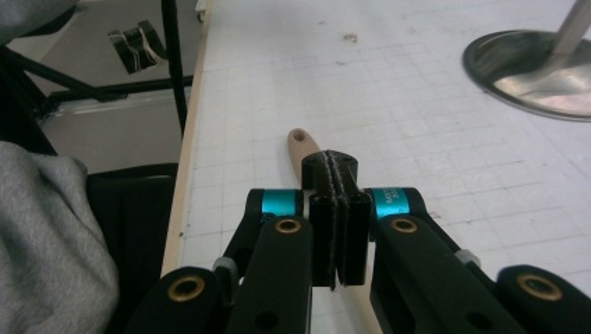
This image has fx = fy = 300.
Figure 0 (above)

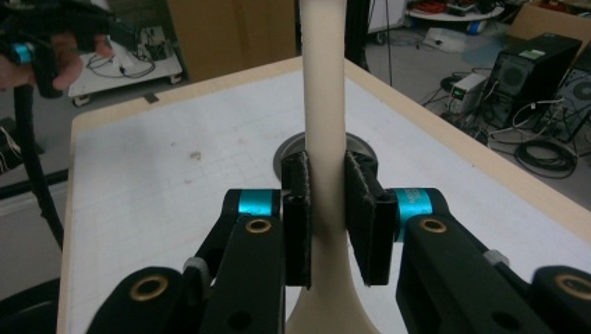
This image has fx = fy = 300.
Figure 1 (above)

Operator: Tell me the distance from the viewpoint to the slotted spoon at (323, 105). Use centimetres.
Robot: Roughly 8.8 centimeters
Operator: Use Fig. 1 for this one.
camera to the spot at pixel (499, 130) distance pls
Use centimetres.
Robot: Roughly 151.7 centimeters
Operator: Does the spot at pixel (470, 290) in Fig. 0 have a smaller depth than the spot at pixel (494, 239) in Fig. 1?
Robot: Yes
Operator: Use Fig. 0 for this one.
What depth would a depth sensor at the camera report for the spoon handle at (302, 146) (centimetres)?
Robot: Roughly 22.3 centimeters
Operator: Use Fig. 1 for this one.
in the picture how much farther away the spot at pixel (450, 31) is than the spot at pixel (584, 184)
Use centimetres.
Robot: Roughly 122.4 centimeters
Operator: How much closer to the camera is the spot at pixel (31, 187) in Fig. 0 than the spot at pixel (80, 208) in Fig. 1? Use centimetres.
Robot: 12.9 centimeters
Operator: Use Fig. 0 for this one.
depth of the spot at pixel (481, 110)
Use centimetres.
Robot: Roughly 25.0 centimeters
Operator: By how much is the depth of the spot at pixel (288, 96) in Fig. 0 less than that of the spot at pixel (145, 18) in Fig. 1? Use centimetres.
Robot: 186.8 centimeters
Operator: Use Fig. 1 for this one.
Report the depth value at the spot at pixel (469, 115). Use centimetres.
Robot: Roughly 157.8 centimeters
